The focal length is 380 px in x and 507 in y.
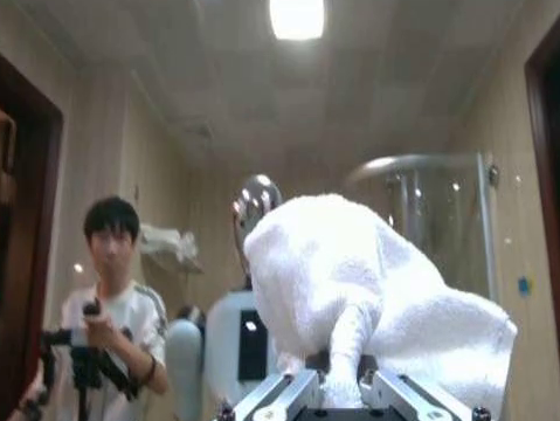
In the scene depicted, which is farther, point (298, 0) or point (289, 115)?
point (289, 115)

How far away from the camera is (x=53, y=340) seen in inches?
56.21

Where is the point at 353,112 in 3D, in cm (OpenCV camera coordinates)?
(46.8, -46.1, 237.0)

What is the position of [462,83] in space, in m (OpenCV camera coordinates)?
(1.061, -0.555, 2.125)

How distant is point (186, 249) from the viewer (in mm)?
2180

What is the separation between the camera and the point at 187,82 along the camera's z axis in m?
2.153

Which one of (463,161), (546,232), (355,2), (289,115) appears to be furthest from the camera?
(289,115)

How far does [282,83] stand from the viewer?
7.041ft

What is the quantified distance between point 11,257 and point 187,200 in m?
1.172

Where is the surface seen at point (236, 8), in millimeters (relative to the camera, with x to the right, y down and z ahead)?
(-184, -670, 1750)

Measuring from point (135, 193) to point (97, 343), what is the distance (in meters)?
0.961

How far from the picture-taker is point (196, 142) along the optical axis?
261.8 cm

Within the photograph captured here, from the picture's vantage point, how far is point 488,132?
200.9 cm

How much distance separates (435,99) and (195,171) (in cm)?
173.5

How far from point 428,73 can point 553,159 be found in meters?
0.798

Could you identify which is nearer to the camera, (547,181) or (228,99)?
(547,181)

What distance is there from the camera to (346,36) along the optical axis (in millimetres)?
1861

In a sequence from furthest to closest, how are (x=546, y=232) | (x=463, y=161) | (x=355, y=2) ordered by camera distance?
(x=463, y=161) > (x=355, y=2) > (x=546, y=232)

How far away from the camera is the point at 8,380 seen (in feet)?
5.553

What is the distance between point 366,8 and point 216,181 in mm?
1548

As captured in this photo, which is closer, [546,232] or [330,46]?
[546,232]

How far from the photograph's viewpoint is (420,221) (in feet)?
7.176

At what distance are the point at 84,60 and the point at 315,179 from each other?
1560mm
